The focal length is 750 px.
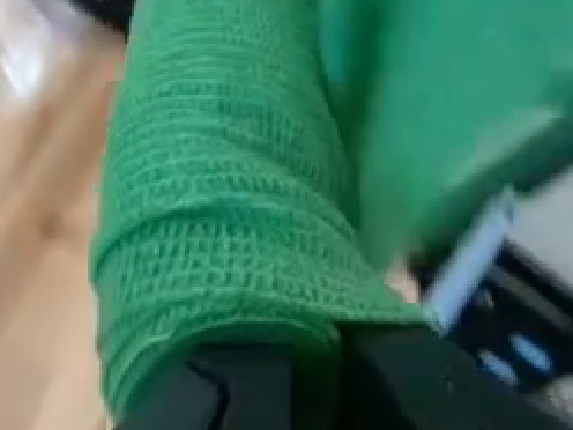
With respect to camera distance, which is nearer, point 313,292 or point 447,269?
point 313,292

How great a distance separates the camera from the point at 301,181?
4.20 inches

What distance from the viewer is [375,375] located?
73mm

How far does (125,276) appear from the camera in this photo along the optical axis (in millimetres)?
90

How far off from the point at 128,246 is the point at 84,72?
548 mm

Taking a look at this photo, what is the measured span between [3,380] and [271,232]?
392 mm

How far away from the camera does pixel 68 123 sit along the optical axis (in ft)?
1.859

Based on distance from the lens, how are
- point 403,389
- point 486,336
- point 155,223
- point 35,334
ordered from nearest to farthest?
point 403,389, point 155,223, point 35,334, point 486,336

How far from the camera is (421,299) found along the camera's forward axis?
2.360 feet

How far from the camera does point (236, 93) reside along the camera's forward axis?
115 mm

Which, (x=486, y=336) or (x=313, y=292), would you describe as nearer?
(x=313, y=292)

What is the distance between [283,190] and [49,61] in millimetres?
538

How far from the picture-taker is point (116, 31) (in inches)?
25.76

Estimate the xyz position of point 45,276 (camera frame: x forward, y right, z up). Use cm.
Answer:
(48.7, -16.1, -4.0)

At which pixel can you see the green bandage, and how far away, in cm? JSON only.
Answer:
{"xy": [241, 188], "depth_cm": 9.7}

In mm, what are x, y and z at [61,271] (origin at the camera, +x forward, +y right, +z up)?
(497, -153, -38)

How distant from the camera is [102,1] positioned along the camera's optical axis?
640 mm

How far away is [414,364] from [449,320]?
651mm
